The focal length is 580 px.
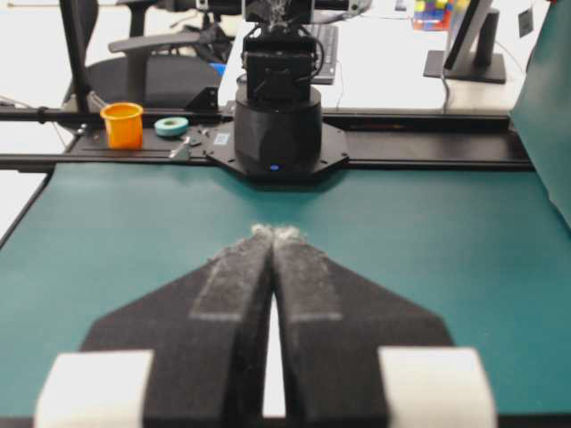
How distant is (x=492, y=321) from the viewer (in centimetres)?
54.8

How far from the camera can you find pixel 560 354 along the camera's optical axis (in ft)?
1.677

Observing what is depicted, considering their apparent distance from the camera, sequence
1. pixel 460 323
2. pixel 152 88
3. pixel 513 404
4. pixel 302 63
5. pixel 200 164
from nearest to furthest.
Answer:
pixel 513 404 < pixel 460 323 < pixel 302 63 < pixel 200 164 < pixel 152 88

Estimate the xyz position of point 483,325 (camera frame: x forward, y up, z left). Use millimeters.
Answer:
(544, -96, -189)

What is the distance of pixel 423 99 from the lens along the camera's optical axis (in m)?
1.001

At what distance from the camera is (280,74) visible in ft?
2.184

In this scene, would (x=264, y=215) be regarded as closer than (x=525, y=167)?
Yes

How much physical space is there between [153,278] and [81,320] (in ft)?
0.278

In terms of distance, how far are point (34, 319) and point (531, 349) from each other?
452 millimetres

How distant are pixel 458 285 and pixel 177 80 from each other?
1.320 metres

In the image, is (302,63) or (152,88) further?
(152,88)

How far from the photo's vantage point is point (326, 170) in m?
0.770

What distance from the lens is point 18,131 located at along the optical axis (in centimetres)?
93.5

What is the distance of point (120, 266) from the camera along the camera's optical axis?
0.610 m

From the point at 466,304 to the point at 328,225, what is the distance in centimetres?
19.1

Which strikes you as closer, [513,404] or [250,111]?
[513,404]

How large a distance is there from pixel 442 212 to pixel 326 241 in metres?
0.166

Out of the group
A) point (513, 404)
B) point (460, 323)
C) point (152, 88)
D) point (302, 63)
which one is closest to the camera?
point (513, 404)

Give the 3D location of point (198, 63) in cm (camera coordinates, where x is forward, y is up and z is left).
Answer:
(188.0, 51.5, 27.0)

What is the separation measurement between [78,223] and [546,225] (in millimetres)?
561

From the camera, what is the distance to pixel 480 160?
841 mm

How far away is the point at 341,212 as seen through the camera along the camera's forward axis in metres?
0.717

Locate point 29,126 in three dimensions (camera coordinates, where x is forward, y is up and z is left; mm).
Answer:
(954, 159, 415)
